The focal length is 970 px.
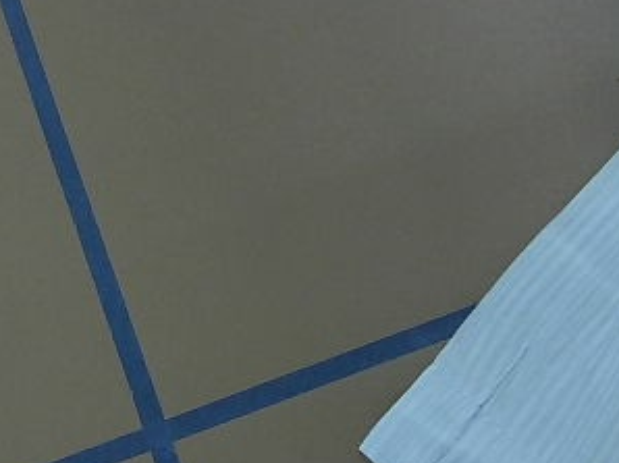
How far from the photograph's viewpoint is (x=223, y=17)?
47.5cm

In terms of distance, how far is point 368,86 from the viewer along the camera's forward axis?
0.465 meters

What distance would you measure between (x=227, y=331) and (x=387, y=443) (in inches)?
3.24

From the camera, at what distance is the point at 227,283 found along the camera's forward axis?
1.405 ft

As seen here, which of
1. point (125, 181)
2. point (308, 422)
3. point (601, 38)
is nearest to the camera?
point (308, 422)

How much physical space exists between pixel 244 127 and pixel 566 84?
6.03 inches

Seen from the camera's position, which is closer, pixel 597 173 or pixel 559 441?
pixel 559 441

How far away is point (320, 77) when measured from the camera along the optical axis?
46.6cm

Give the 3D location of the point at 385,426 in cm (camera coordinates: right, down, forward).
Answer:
(3.1, 8.1, 40.8)

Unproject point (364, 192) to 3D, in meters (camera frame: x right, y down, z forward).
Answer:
(0.025, -0.018, 0.446)

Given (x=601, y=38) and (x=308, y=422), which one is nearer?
(x=308, y=422)

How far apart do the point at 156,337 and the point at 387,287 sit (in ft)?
0.340

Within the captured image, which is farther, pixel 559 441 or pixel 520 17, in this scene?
pixel 520 17

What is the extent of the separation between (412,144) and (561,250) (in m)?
0.081

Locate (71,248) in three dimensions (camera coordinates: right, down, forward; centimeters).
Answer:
(-10.8, 0.8, 43.1)

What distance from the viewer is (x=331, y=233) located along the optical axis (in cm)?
43.9

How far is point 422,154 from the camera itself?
45.4 centimetres

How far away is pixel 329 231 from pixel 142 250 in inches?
3.34

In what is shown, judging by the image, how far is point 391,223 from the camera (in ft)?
1.448

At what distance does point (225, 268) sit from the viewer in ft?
1.412

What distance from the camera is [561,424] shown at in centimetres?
41.1

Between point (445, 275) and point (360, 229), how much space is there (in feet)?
0.139

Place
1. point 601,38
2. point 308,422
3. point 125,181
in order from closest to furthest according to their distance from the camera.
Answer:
point 308,422 < point 125,181 < point 601,38
